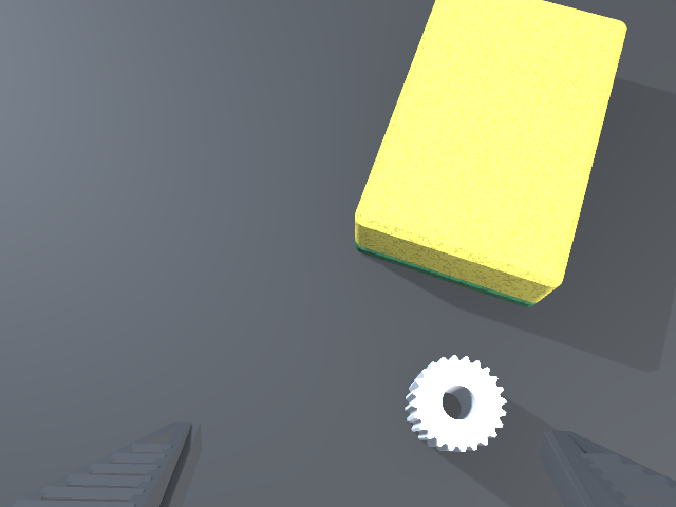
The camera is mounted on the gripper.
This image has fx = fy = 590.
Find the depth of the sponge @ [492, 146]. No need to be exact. 174 mm
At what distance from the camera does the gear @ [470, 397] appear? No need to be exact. 162 mm
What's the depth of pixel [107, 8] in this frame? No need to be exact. 229 mm
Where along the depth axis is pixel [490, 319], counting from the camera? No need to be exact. 187 mm
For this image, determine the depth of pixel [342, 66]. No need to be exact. 218 mm
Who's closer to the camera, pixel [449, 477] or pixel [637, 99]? Pixel [449, 477]
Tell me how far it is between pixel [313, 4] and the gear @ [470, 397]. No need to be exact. 157 mm
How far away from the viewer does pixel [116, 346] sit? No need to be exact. 188 mm
